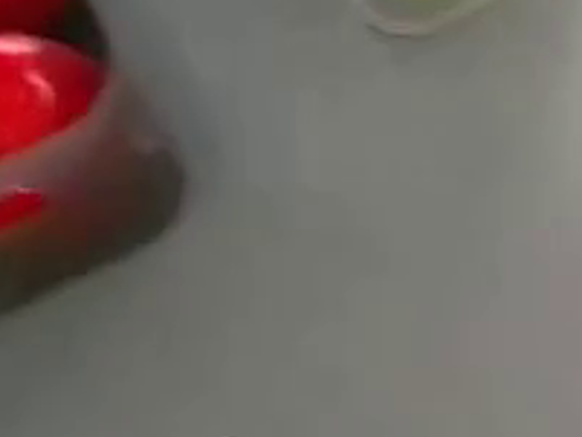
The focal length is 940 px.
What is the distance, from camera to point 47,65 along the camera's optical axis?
0.328 meters

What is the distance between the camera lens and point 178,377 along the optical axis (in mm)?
332

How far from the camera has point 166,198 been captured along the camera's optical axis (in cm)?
36.5

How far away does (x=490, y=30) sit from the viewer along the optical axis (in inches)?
14.31

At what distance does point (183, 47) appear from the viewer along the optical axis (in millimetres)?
396

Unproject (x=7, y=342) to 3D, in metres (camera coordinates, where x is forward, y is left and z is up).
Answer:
(0.357, 0.097, -0.045)

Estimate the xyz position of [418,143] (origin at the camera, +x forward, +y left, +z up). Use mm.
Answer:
(349, -48, 28)

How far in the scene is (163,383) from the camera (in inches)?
13.10

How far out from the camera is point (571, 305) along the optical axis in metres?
0.304

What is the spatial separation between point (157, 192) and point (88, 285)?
42 mm

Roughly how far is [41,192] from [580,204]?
176mm

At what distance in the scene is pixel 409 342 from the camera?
31.5 centimetres

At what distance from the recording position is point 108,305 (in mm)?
352

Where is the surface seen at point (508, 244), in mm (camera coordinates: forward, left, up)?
(321, -75, -8)
